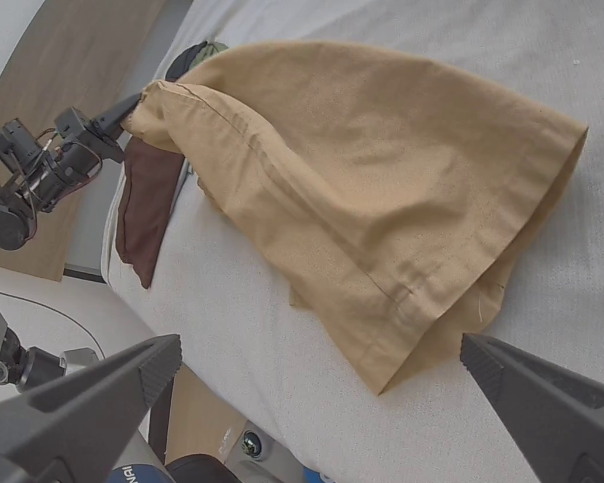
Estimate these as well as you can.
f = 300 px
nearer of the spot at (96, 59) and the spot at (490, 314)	The spot at (490, 314)
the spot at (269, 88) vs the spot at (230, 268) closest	The spot at (269, 88)
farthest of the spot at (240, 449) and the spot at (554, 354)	The spot at (240, 449)
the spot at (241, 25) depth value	20.1 inches
